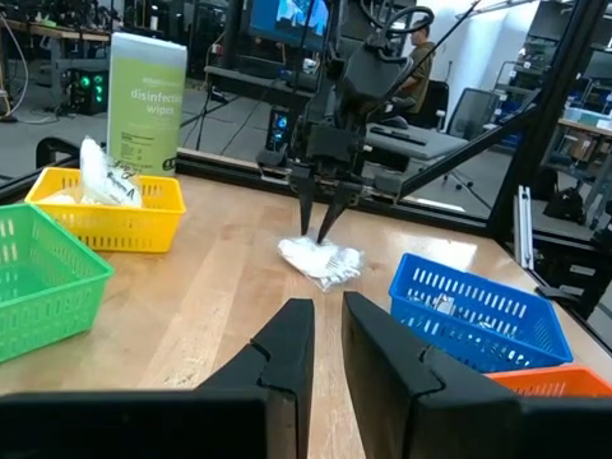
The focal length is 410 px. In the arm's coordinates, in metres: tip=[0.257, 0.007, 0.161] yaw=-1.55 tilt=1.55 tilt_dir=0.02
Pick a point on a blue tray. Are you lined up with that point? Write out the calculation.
Blue tray: at (495, 339)
Where the gripper would land if it went straight down: below the picture
Error right in the picture ≈ 0.188 m
Error up in the picture ≈ 0.197 m
Picture right, in the arm's axes = (cos(yaw), sin(yaw)) = (cos(-1.55), sin(-1.55)) = (0.021, -1.000)
Picture up, in the arm's axes = (-sin(yaw), cos(yaw)) = (1.000, 0.021)
Move = error right × picture right + error up × picture up = 0.188 × (0.021, -1.000) + 0.197 × (1.000, 0.021) = (0.201, -0.184) m
Target = tip + move = (0.257, 0.007) + (0.201, -0.184) = (0.458, -0.177) m
Length of the move = √(0.201² + (-0.184)²) = 0.273 m
Lined up (within 0.02 m)? 0.273 ≥ 0.02, so no
